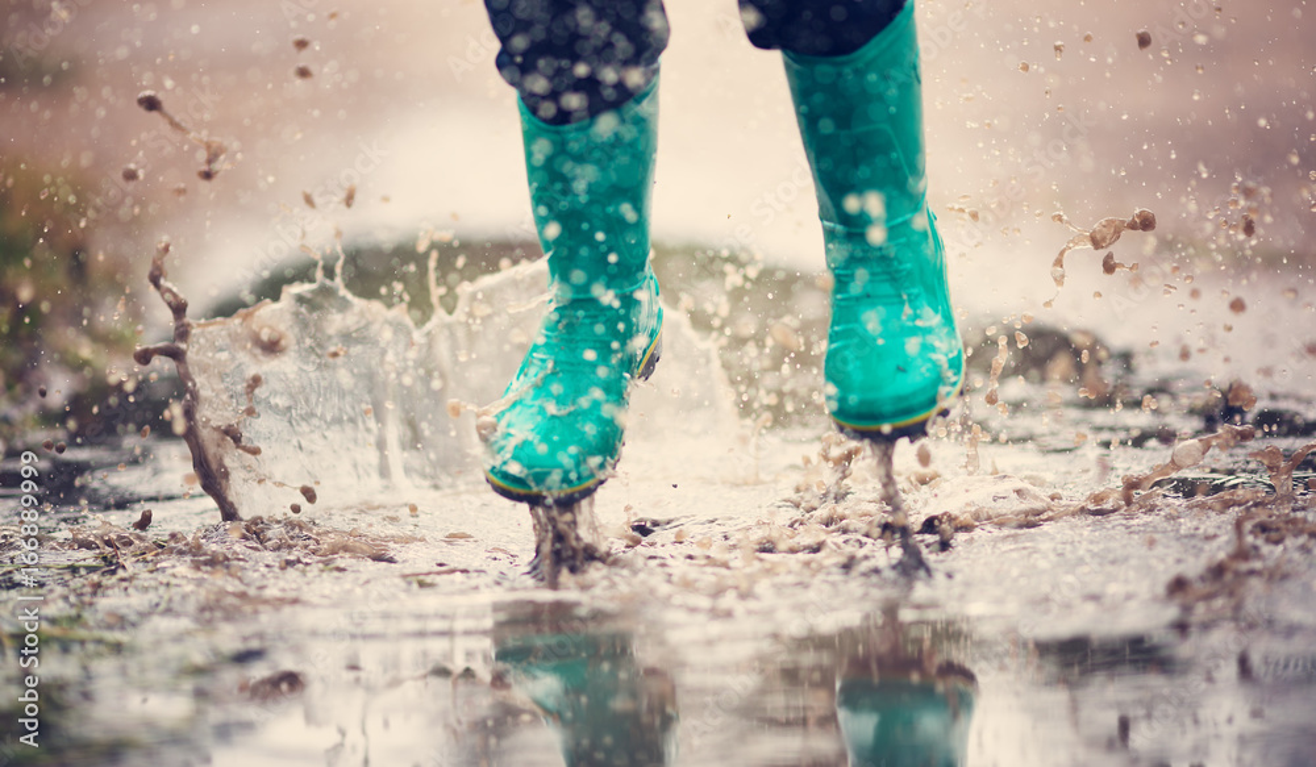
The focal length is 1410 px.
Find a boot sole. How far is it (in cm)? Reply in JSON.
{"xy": [591, 484], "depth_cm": 81.8}
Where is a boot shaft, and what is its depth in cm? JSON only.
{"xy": [595, 195], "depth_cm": 82.8}
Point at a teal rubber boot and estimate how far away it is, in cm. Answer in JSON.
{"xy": [584, 304], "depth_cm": 86.2}
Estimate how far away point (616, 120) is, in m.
0.822
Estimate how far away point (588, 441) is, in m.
0.824
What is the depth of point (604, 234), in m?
0.846
